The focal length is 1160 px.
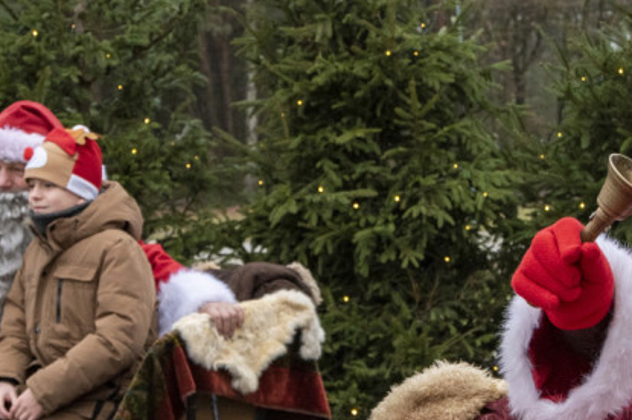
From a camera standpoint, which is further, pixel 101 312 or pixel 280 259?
pixel 280 259

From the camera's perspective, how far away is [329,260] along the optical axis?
6658 mm

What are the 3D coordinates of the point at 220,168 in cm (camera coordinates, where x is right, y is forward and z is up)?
(-62, 759, 27)

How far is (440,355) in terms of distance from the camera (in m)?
6.23

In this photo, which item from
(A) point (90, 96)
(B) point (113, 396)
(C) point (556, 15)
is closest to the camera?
(B) point (113, 396)

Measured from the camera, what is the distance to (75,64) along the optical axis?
24.1 ft

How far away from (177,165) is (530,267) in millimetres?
4722

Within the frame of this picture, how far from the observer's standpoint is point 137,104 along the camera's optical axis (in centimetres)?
758

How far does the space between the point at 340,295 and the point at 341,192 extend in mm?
647

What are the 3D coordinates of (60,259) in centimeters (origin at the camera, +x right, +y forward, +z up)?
(-106, 492, -21)

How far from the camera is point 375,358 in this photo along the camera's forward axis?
21.4 ft

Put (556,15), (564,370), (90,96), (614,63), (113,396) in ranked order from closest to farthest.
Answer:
(564,370) < (113,396) < (614,63) < (90,96) < (556,15)

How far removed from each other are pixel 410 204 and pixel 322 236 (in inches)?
20.5

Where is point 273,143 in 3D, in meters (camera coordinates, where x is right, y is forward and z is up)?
(-0.24, 6.69, 0.38)

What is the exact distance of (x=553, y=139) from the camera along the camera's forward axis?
21.4 feet

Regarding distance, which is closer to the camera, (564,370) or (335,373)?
(564,370)

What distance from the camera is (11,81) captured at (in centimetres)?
717

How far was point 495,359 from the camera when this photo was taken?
21.1 ft

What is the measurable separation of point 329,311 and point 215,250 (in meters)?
1.00

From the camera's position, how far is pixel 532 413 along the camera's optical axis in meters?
3.13

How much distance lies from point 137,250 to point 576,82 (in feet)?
8.86

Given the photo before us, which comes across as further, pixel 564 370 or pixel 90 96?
pixel 90 96

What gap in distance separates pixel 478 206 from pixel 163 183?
81.5 inches
